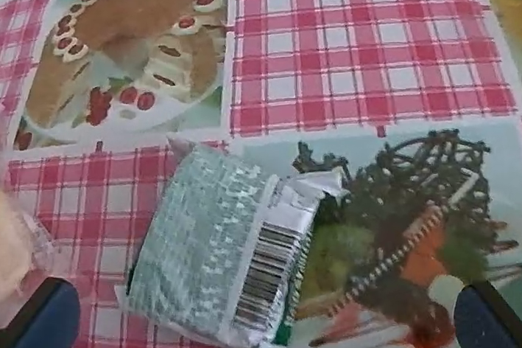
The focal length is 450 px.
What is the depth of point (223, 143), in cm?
18.8
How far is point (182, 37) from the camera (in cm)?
22.1
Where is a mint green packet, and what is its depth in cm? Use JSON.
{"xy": [216, 273], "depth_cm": 13.7}
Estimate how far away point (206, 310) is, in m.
0.13
